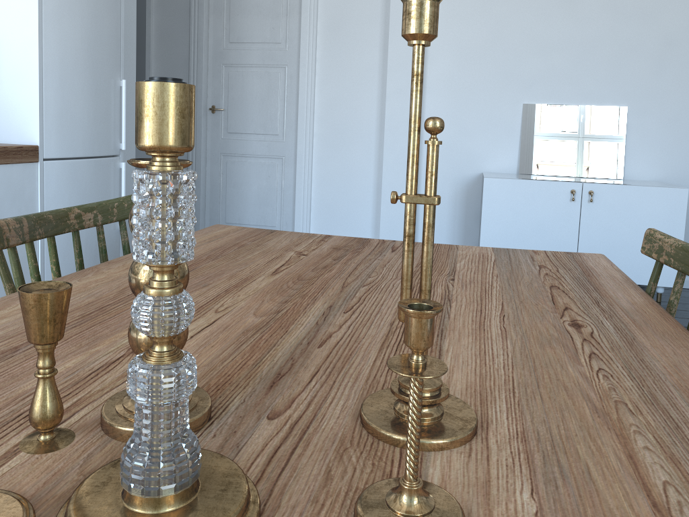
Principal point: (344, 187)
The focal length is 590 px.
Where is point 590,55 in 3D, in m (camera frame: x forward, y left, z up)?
(4.13, -1.71, 0.92)

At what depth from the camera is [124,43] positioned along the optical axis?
322 centimetres

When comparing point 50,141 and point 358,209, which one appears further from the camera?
point 358,209

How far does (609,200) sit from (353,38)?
2.14 meters

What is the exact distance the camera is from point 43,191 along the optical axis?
2.58 meters

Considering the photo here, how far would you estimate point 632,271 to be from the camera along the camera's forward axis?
367 cm

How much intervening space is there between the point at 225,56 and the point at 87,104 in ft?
6.83

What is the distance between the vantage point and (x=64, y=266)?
2717mm

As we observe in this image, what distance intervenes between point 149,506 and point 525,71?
13.9ft

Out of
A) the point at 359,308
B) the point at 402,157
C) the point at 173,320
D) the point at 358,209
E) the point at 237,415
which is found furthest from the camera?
the point at 358,209

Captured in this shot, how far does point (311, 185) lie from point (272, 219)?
1.49 ft

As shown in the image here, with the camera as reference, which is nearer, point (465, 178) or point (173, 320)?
point (173, 320)

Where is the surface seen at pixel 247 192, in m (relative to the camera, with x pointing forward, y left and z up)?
(4.81, 0.79, -0.04)

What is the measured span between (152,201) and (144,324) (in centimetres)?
8

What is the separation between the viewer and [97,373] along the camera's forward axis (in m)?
0.66

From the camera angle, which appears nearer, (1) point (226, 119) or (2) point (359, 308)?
(2) point (359, 308)

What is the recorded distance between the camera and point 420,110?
55 cm

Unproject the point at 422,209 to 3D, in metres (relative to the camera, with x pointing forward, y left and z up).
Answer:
(4.47, -0.59, -0.16)

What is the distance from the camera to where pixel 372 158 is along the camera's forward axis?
4520 mm

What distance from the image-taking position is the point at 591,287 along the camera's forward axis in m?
1.12

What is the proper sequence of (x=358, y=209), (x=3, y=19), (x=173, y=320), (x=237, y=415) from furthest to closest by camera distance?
(x=358, y=209) → (x=3, y=19) → (x=237, y=415) → (x=173, y=320)

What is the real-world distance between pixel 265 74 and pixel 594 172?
2.56 m

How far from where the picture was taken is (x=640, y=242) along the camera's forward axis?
364 cm
